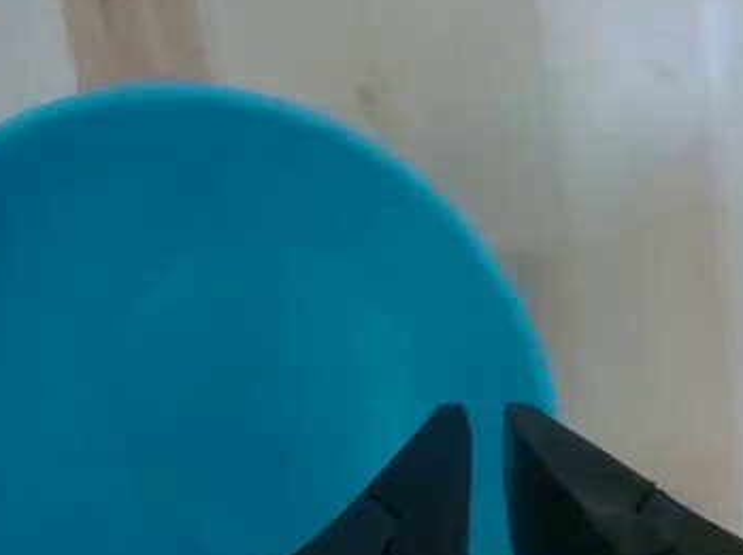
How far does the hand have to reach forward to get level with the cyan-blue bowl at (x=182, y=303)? 6.9 centimetres.
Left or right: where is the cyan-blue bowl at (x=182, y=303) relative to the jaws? Left.
